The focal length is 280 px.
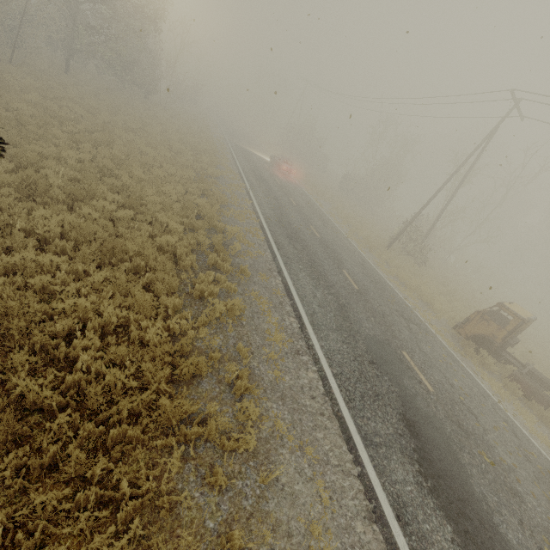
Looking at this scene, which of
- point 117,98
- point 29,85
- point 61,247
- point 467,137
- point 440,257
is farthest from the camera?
point 467,137

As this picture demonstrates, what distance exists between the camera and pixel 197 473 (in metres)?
4.20

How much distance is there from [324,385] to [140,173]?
11.1 meters

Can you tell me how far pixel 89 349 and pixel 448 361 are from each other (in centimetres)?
1149

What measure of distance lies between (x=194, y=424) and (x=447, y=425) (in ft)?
21.6

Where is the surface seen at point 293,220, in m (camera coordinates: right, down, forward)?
(1.12, -3.30, 16.61)

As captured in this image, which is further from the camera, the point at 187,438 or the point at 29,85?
the point at 29,85

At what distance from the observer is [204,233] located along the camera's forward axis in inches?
399

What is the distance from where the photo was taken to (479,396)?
9336mm

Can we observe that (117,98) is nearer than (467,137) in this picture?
Yes

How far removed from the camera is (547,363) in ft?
51.3

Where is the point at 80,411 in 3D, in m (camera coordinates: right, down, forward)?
(-3.07, 2.15, 4.34)

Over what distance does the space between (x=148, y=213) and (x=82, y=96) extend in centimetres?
1602

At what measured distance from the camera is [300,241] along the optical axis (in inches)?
557

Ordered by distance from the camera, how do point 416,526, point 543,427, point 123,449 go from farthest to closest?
point 543,427
point 416,526
point 123,449

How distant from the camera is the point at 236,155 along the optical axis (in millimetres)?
26469

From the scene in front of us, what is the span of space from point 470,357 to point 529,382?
6.75 feet

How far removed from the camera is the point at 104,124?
1587 cm

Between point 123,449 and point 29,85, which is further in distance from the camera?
point 29,85

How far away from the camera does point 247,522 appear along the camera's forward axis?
3951 mm

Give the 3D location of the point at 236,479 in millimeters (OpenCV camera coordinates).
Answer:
(-604, 3224, 4344)

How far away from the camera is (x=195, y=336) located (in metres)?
6.38
